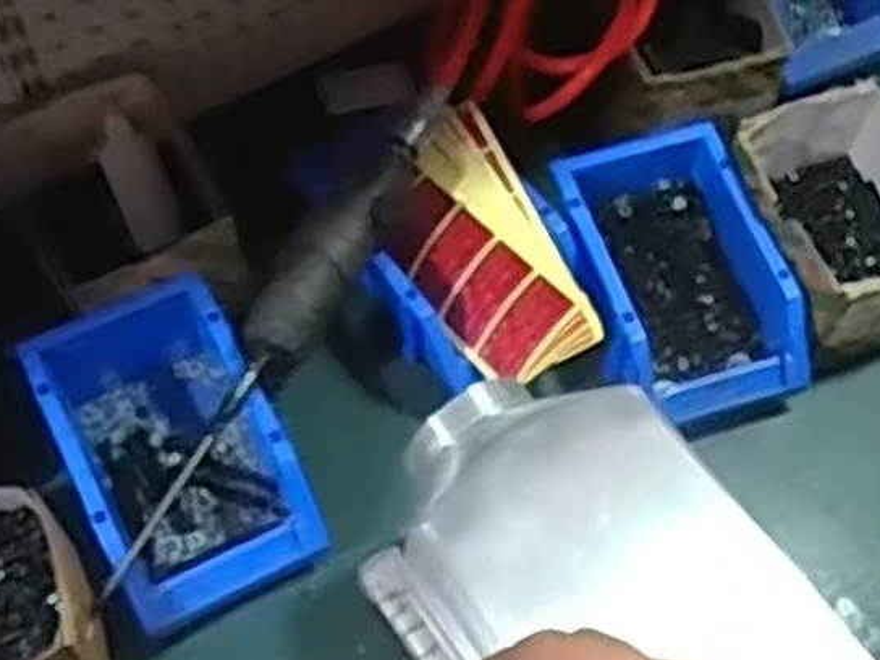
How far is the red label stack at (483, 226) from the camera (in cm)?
80.0
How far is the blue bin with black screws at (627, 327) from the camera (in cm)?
82.3
